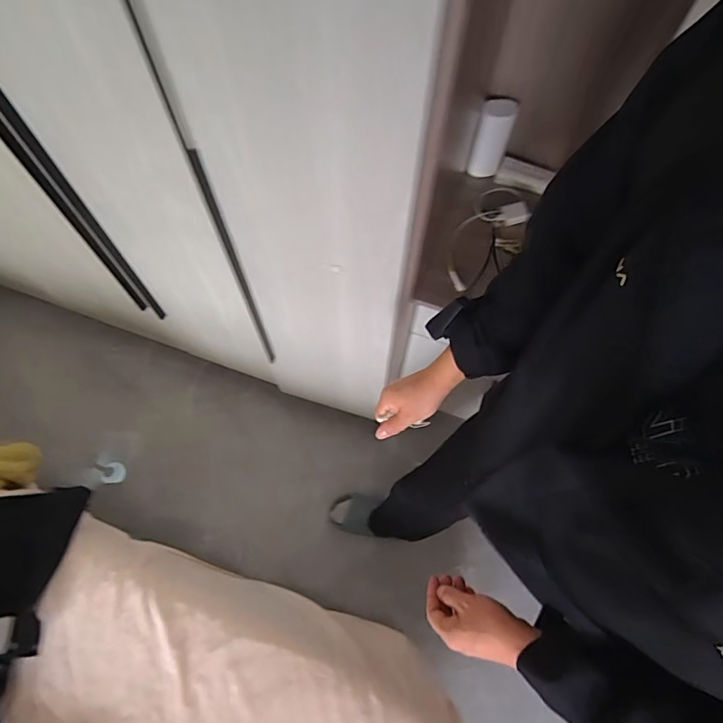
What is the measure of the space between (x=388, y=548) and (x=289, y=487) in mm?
386

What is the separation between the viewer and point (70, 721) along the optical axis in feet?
2.913

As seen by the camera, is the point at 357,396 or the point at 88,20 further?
the point at 357,396

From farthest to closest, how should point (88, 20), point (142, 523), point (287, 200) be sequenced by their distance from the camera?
point (142, 523) > point (287, 200) > point (88, 20)

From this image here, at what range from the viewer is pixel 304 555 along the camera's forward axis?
1.522 metres

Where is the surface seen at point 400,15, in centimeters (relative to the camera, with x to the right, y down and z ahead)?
(4.7, -41.3, 55.7)

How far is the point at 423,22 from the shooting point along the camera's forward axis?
56.7cm

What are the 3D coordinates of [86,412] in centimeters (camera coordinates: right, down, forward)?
(-96.4, 17.9, 163.8)

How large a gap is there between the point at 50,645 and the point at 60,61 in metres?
1.039

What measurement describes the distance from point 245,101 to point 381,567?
1368 mm

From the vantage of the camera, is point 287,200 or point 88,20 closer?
point 88,20

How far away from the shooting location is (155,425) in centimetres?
169.4

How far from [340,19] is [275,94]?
12.2 cm

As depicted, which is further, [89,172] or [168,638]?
[168,638]

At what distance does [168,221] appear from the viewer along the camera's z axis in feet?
2.914

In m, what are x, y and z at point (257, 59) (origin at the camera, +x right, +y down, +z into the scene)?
(-0.123, -0.359, 0.554)

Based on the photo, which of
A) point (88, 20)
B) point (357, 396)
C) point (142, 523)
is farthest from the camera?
point (142, 523)

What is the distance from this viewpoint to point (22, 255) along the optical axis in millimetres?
1350

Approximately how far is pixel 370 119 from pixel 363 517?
1120 mm

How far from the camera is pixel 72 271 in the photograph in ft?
4.303

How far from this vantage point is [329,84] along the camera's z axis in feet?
1.997

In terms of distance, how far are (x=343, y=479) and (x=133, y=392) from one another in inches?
32.52

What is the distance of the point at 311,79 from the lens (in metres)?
0.596
